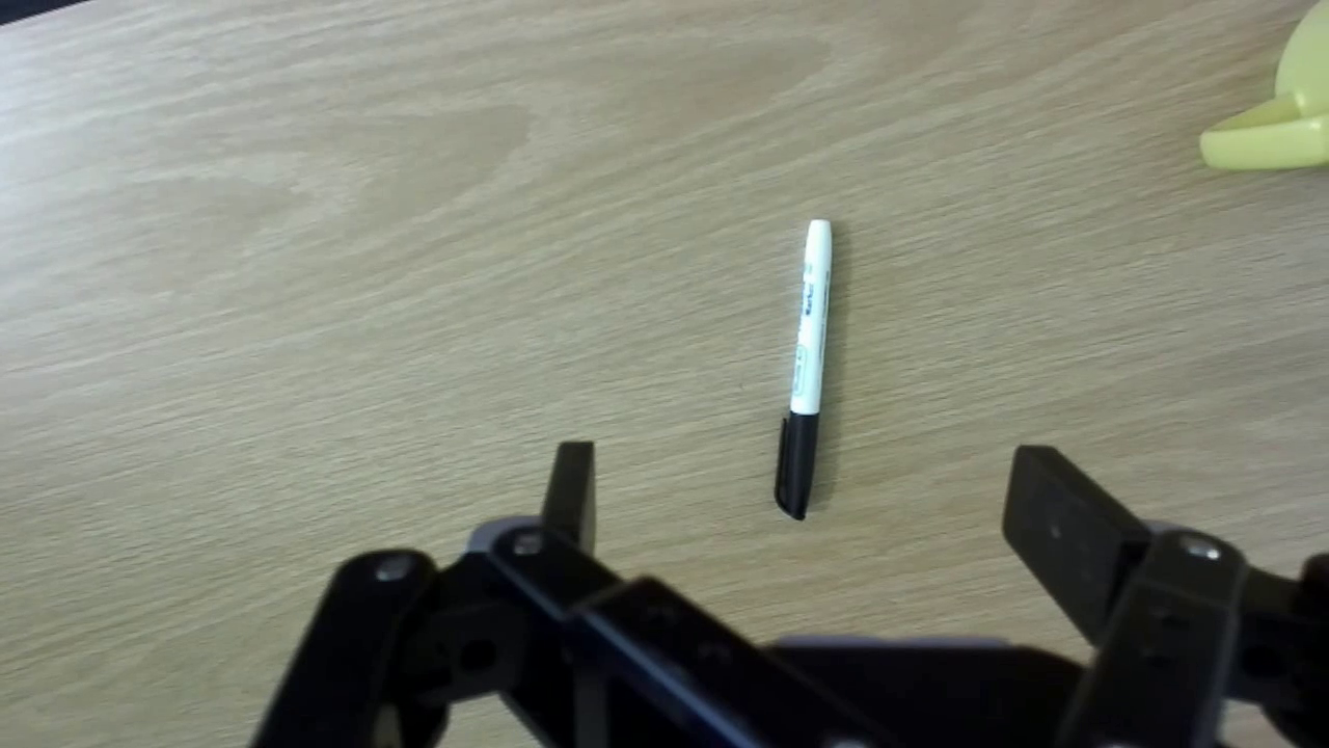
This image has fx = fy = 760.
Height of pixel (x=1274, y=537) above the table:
0.0 cm.
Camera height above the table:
34.2 cm.
